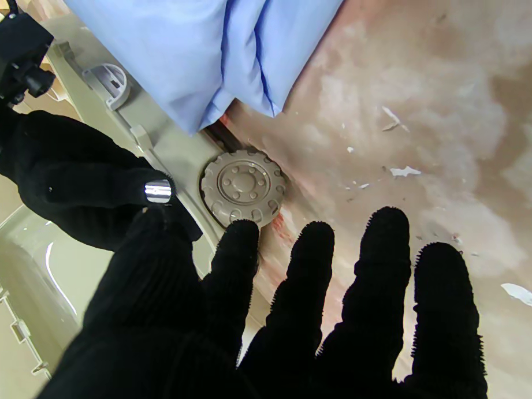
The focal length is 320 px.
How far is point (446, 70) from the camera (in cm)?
10.4
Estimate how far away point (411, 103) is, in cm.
12.0
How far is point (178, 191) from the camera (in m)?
0.204
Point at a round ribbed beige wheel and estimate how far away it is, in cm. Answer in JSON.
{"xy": [243, 187], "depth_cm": 20.8}
